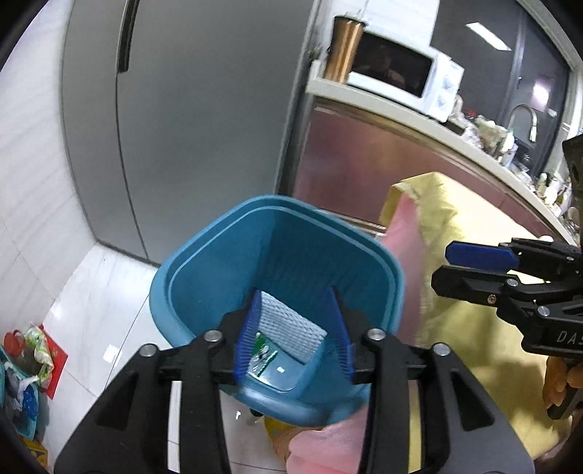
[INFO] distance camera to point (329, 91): 45.2 cm
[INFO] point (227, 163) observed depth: 52.4 cm
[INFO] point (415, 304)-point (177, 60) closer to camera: point (415, 304)
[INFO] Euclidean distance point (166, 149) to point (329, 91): 45.1 cm
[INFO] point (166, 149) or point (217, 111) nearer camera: point (217, 111)
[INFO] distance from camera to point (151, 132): 47.8 cm
